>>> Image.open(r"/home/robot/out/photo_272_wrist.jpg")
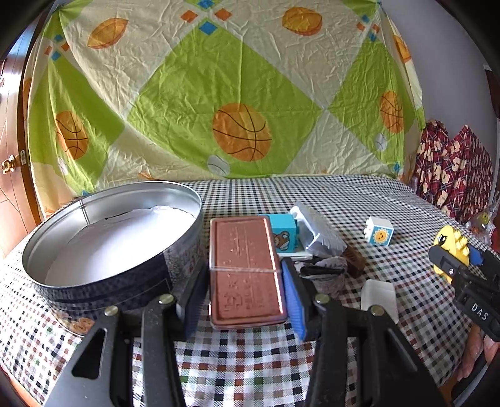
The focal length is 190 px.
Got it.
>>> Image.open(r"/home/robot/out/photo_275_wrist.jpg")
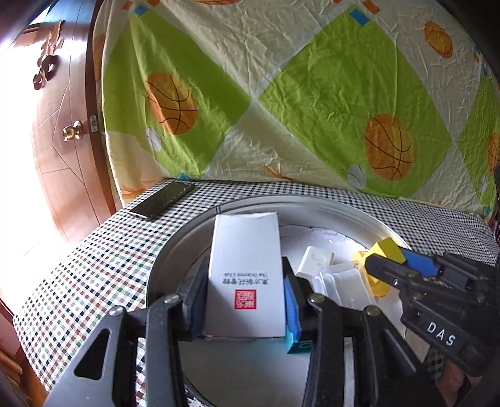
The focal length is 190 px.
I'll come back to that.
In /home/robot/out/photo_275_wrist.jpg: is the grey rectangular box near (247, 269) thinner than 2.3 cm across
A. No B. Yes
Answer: A.
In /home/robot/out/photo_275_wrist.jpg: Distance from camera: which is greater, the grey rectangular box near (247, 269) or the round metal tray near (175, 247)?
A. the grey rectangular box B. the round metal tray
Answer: B.
